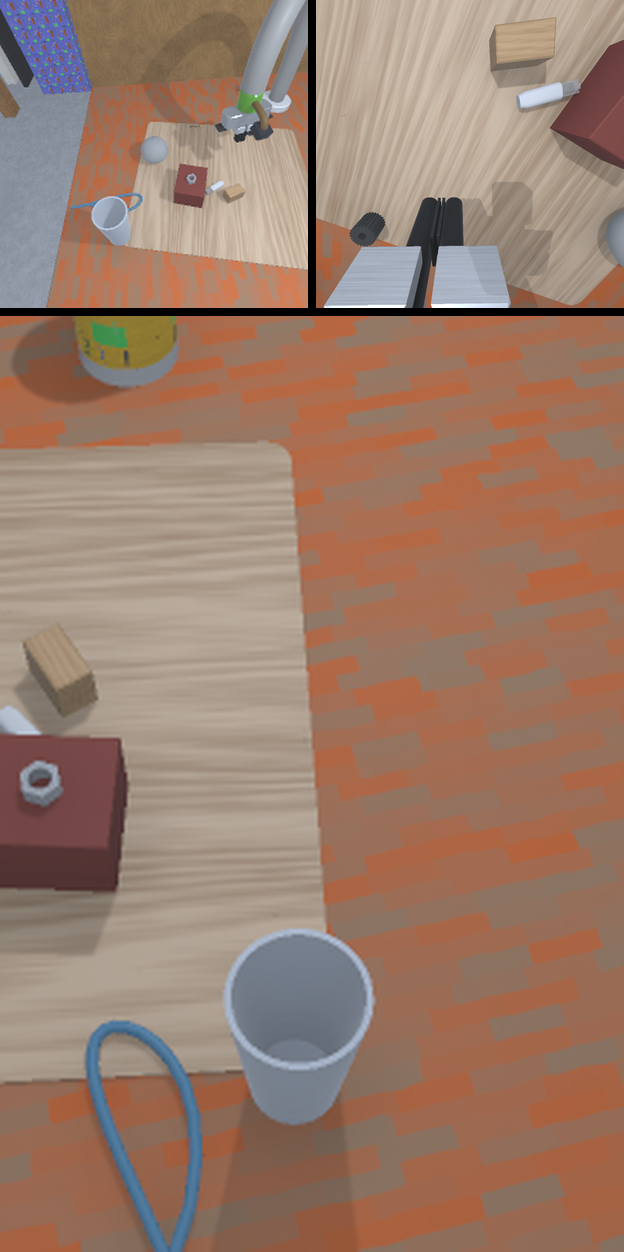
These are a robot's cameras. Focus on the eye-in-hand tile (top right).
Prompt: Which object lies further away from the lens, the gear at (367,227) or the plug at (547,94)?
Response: the gear

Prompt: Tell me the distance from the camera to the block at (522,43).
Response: 11.4cm

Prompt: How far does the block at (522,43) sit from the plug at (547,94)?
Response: 4.8cm

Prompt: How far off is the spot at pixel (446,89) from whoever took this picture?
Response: 14.9cm

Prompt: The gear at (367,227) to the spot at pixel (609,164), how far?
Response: 25.7cm

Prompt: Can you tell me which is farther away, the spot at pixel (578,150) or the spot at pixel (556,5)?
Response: the spot at pixel (578,150)

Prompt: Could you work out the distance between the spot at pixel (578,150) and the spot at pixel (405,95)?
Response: 17.8cm

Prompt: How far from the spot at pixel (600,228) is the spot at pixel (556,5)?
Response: 23.3cm

